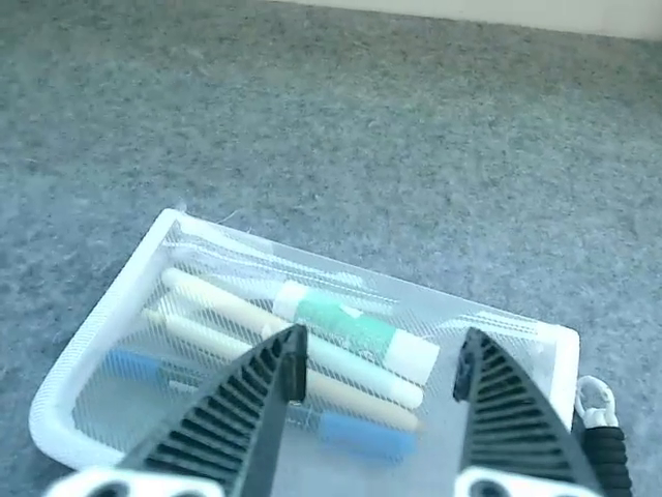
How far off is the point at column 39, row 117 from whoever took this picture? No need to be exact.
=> It's about 0.32 metres away.
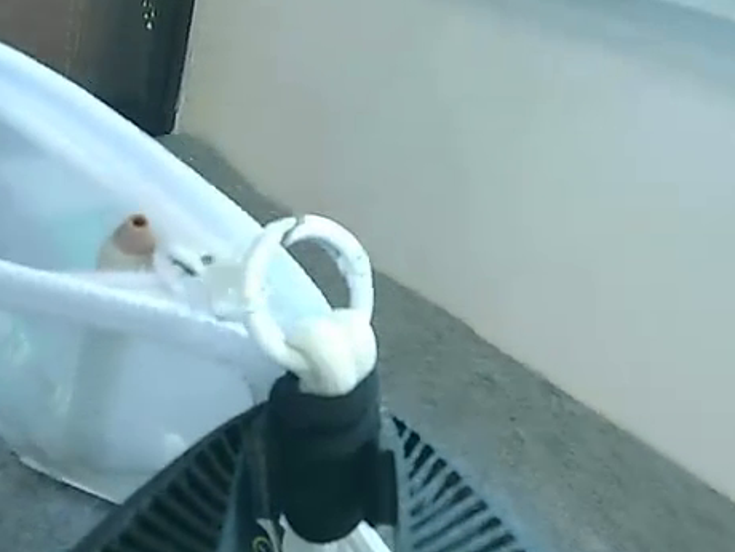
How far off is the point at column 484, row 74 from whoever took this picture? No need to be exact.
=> It's about 0.49 metres away.
